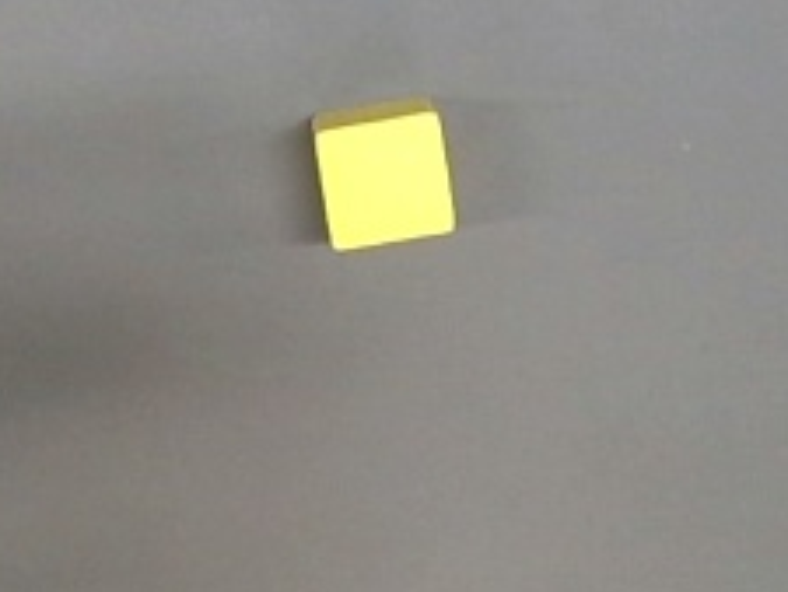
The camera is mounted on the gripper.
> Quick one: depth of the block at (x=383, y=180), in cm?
53.9cm
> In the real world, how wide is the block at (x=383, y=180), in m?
0.053m
